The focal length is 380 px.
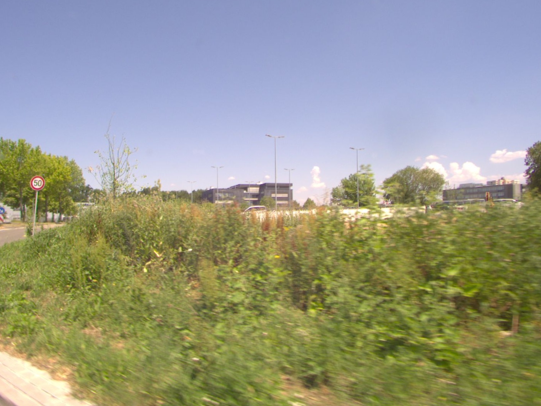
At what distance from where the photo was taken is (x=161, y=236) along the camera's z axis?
770 centimetres

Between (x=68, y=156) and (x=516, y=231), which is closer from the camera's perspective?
(x=516, y=231)

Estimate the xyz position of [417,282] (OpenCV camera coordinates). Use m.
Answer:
(1.91, 1.01, 5.16)

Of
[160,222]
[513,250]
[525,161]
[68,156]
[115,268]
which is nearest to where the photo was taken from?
[513,250]

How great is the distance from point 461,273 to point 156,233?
582 centimetres

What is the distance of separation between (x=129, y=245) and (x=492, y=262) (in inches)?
247

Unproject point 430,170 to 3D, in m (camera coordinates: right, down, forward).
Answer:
(29.47, -5.68, 73.94)

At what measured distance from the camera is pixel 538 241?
503cm

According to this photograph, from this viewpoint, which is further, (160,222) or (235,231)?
(160,222)

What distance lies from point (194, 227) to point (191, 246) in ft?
1.63

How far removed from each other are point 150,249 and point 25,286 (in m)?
2.51

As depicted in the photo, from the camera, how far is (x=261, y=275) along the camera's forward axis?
5622 mm

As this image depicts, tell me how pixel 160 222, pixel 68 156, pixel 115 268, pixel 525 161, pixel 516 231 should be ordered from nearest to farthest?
pixel 516 231
pixel 115 268
pixel 160 222
pixel 525 161
pixel 68 156

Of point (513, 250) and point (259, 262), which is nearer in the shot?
point (513, 250)

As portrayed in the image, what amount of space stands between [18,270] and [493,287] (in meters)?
8.50

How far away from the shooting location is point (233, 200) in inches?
268

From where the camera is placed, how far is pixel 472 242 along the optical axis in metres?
4.71

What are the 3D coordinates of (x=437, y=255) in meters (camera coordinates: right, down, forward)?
(2.10, 0.65, 5.01)

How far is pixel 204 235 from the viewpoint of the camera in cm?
702

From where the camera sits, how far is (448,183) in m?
73.8

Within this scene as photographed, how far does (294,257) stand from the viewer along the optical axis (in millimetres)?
5730

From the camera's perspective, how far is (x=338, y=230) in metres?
6.98

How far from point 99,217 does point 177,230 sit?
4.38 meters
